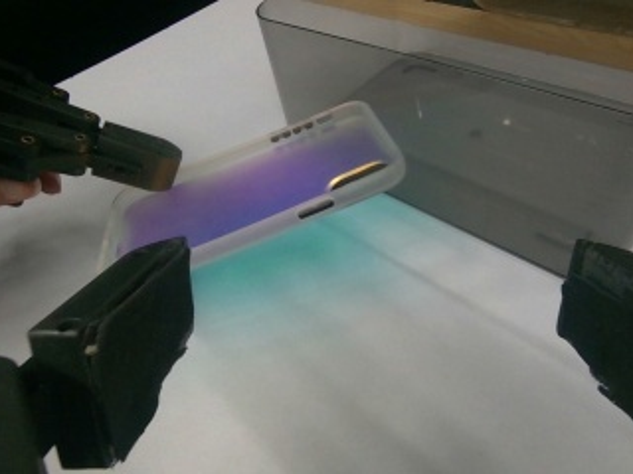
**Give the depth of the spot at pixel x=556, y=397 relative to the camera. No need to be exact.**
The depth is 18 cm.

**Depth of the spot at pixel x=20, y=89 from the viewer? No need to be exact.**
It's about 21 cm away.

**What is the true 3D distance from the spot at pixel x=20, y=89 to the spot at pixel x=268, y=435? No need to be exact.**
Estimated: 20 cm.

